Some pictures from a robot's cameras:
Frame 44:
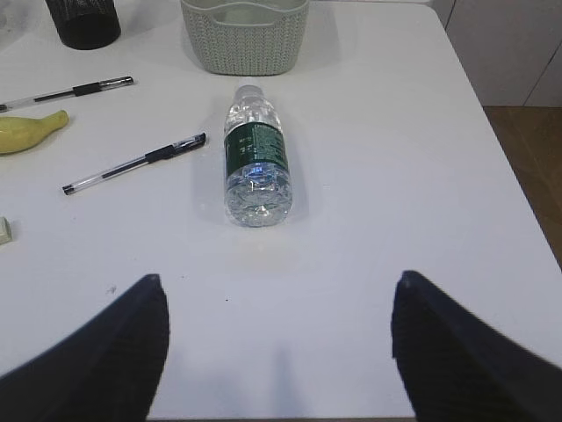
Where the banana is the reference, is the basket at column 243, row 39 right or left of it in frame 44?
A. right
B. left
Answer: A
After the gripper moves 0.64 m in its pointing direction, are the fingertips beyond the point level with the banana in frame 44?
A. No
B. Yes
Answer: B
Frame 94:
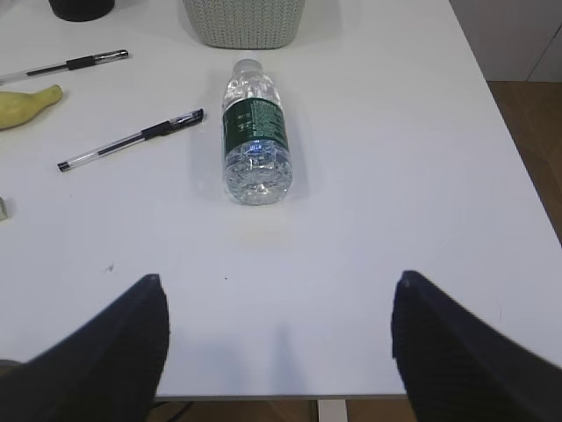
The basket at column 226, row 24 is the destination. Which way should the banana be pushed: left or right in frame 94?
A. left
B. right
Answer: B
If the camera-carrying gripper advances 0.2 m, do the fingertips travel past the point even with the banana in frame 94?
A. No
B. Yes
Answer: A
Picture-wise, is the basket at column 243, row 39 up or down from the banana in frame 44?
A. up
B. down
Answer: A
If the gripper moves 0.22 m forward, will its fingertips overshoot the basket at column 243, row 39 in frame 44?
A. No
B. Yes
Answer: A
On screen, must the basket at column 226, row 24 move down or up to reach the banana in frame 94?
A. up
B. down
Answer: B
